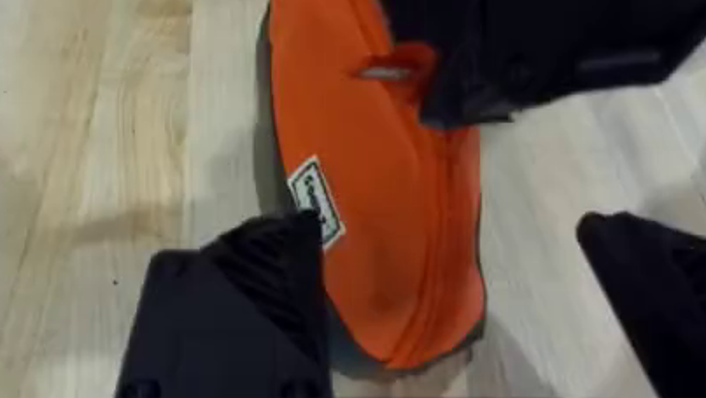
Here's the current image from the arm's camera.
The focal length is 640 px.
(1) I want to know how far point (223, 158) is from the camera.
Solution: Approx. 30.7 centimetres
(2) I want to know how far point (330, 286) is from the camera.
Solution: Approx. 24.5 centimetres
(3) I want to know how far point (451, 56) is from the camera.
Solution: Approx. 15.0 centimetres
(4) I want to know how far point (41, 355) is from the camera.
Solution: Approx. 23.9 centimetres
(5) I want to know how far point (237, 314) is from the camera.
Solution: Approx. 14.4 centimetres
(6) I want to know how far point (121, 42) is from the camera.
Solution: Approx. 33.7 centimetres
